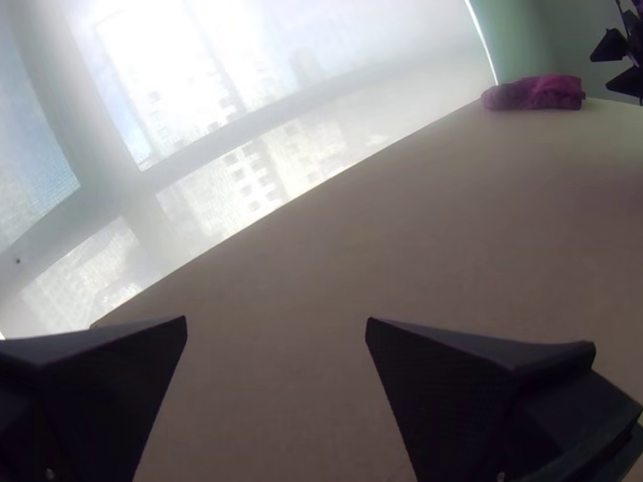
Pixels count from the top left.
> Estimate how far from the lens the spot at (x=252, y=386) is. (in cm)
20.6 cm
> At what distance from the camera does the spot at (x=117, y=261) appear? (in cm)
57.7 cm
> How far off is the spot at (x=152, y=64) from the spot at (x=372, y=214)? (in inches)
21.6 in
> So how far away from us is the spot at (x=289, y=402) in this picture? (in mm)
186 mm
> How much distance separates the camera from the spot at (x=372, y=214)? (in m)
0.362 m
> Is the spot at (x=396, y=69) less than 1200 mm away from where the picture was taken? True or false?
true
